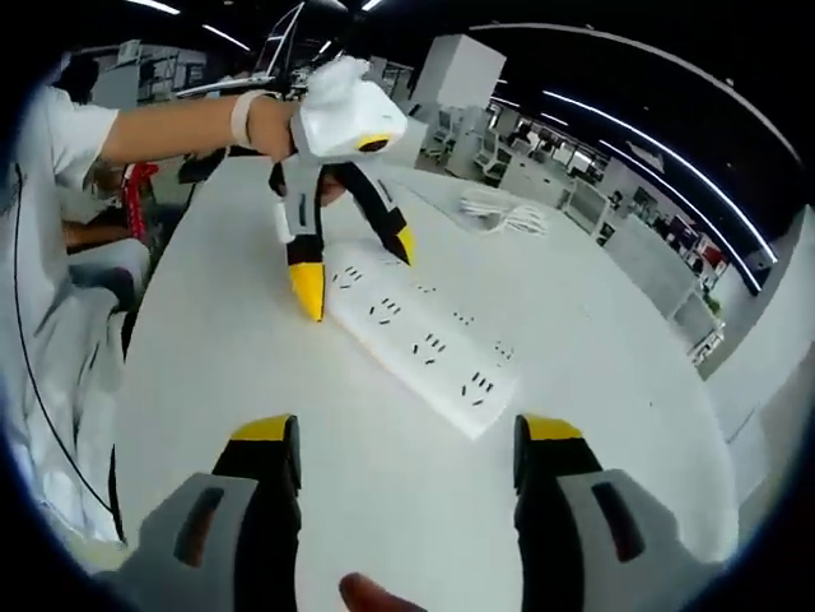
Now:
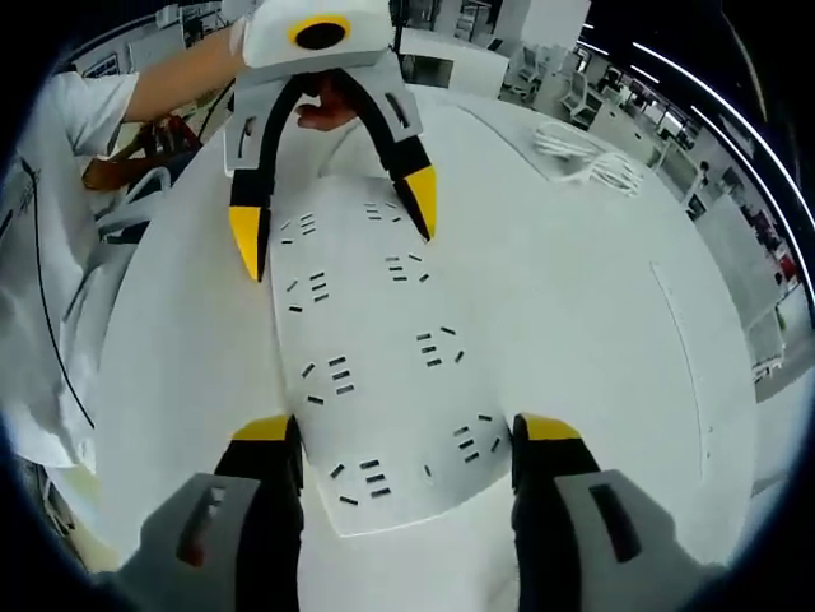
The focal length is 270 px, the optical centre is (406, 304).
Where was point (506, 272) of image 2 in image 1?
[458, 298]
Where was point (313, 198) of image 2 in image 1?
[328, 251]
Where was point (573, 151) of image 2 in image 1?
[491, 210]
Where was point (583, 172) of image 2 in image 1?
[501, 225]
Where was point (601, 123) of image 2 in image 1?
[512, 175]
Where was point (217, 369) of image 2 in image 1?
[271, 375]
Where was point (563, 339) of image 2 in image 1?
[505, 335]
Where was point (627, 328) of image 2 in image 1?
[549, 325]
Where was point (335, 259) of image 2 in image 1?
[359, 290]
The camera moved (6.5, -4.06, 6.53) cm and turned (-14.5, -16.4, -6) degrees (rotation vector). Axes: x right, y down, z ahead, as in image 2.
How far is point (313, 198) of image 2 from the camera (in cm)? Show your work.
Match in image 1: (328, 251)
Lens distortion: too large to triangulate
Depth ~ 15.9 cm
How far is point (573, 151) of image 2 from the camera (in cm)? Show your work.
Match in image 1: (491, 210)
Lens distortion: too large to triangulate
Depth ~ 26.6 cm
